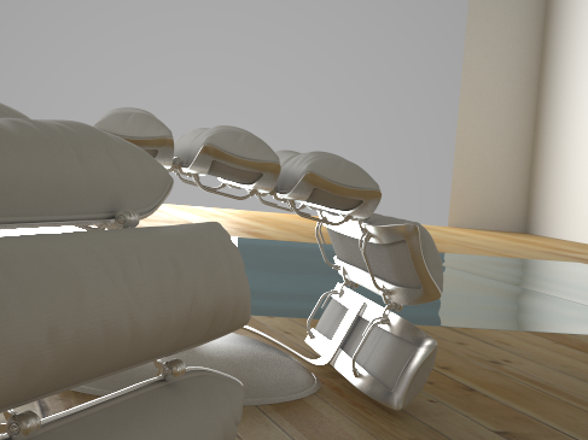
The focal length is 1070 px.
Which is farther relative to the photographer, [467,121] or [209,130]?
[467,121]

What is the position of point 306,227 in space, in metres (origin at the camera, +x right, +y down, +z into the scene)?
(0.07, 0.04, 6.43)

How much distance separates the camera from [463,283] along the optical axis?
390 cm

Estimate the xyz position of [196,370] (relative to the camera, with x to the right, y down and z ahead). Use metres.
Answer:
(-0.11, 0.16, 1.15)

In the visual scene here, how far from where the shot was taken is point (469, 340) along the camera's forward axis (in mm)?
2553

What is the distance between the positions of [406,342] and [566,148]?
6608 millimetres

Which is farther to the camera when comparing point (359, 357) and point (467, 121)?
point (467, 121)

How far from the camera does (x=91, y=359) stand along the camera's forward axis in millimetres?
818

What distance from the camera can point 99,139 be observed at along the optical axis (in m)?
1.08

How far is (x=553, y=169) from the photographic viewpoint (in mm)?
8166

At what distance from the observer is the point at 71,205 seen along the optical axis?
1.01 metres

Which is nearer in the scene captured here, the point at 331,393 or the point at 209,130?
the point at 209,130

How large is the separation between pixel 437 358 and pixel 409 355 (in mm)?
596

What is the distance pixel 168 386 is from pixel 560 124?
7391 mm

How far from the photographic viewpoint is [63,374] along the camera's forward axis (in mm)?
787

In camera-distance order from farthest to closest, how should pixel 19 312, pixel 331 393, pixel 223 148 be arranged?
pixel 331 393, pixel 223 148, pixel 19 312

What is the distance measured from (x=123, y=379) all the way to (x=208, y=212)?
5376 mm

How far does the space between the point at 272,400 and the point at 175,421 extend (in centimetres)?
67

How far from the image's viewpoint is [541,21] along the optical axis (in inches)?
330

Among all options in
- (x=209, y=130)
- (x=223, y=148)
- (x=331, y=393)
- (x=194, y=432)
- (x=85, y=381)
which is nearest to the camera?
(x=85, y=381)

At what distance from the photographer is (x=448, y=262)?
4820mm

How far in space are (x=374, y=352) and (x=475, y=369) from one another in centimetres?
48

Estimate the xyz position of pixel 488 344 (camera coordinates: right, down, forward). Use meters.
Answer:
(0.44, 0.28, 2.53)
